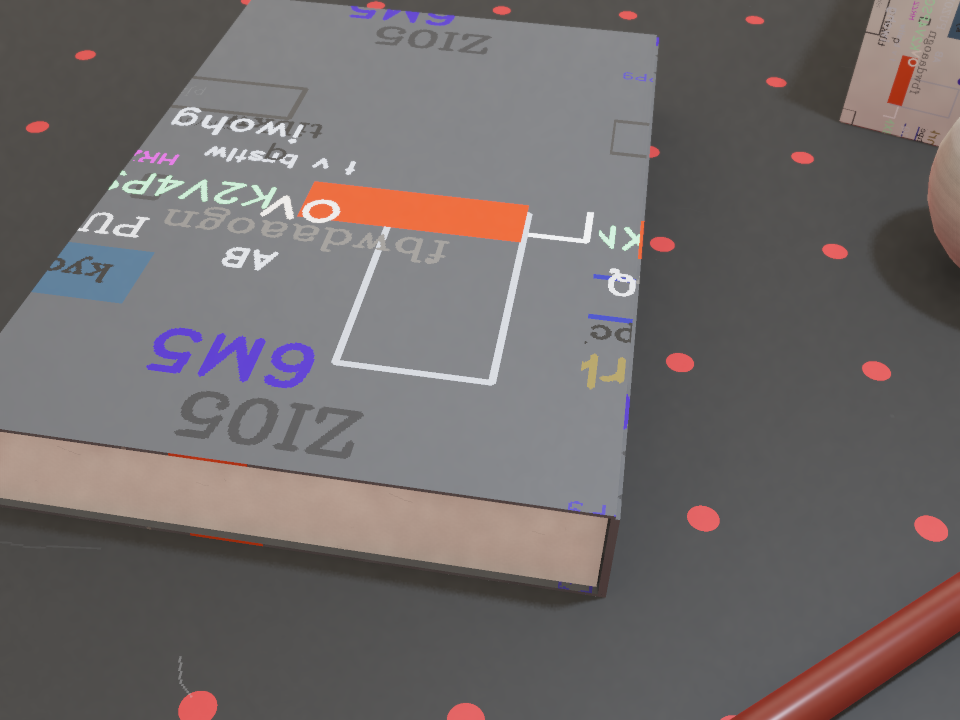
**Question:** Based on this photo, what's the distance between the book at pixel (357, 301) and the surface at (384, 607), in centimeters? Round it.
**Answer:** 8cm.

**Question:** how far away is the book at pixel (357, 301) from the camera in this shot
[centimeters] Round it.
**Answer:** 28cm.

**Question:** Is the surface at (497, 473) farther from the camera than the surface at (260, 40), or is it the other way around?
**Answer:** The surface at (260, 40).

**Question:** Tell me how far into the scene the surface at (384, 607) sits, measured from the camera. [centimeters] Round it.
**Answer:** 24cm.

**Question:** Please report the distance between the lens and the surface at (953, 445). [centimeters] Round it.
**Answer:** 28cm.

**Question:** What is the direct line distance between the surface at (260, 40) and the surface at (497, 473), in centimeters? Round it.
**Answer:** 22cm.

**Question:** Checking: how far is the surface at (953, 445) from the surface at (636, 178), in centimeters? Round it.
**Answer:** 12cm.

